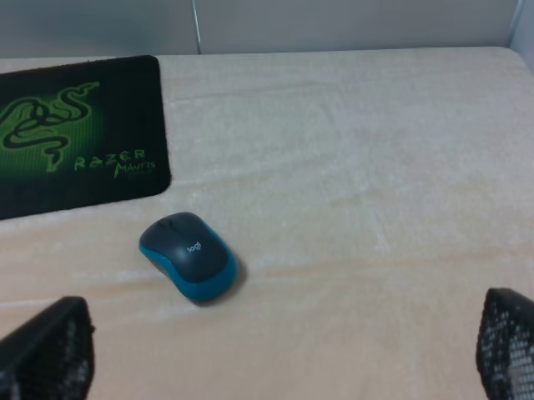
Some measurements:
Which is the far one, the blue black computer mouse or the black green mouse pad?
Farther: the black green mouse pad
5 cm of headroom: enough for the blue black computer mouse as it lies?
Yes.
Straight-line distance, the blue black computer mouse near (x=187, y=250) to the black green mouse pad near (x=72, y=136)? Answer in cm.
24.0 cm or so.
